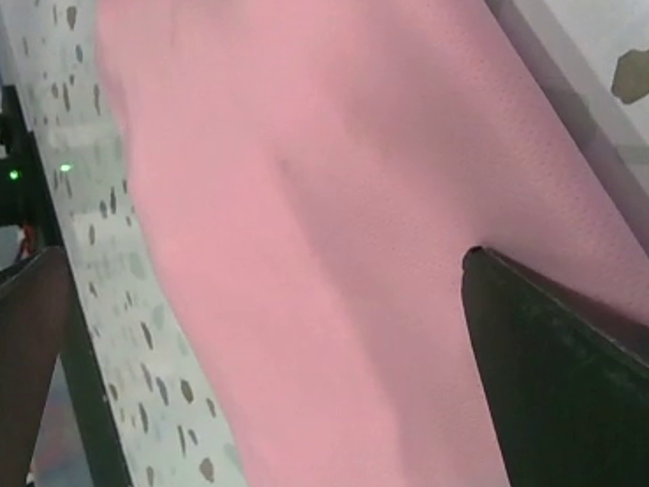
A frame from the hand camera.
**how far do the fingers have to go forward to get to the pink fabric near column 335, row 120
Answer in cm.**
4.0

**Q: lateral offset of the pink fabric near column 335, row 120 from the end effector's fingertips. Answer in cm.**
1.7 to the right

